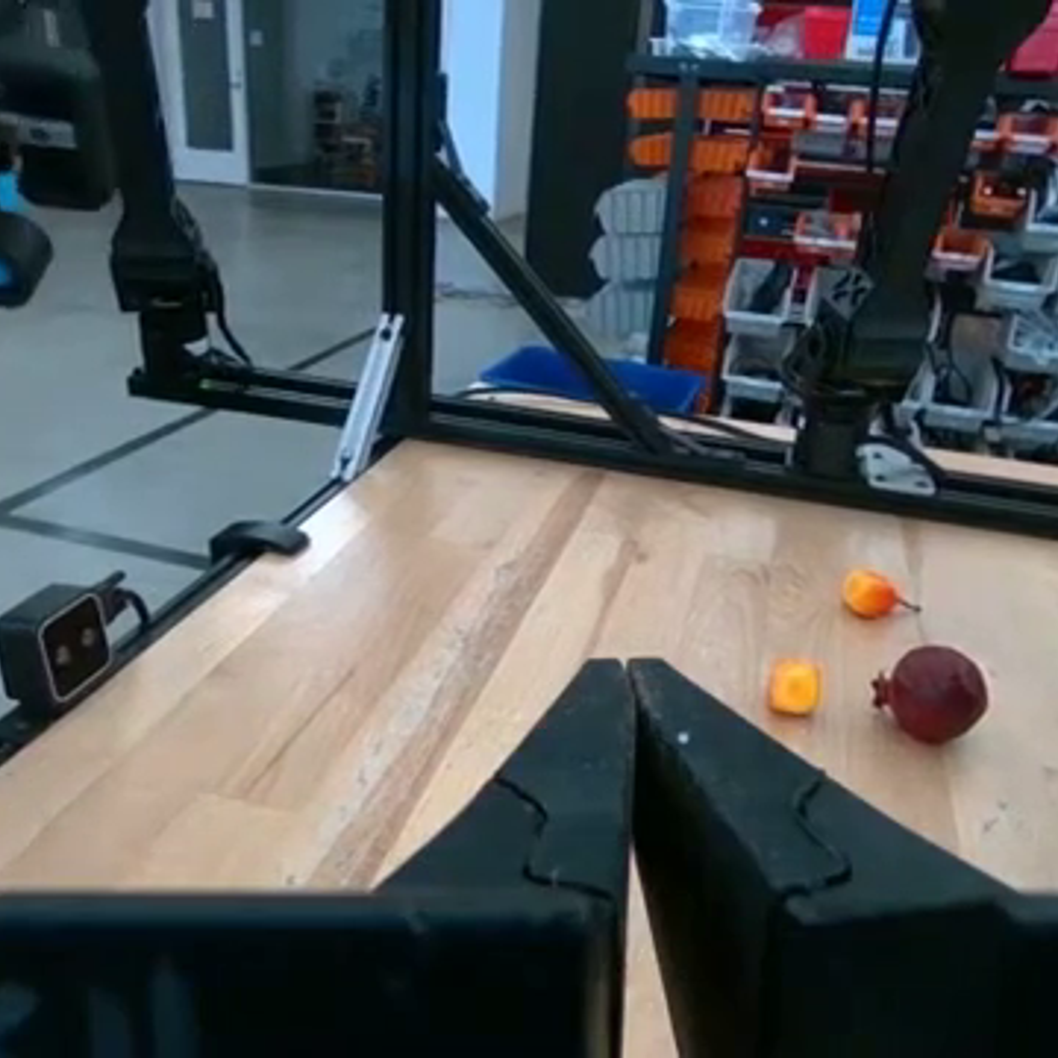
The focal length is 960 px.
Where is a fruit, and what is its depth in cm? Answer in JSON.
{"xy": [930, 692], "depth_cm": 47.7}
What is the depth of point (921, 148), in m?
0.62
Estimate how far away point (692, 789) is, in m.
0.07
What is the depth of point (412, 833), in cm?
40.9
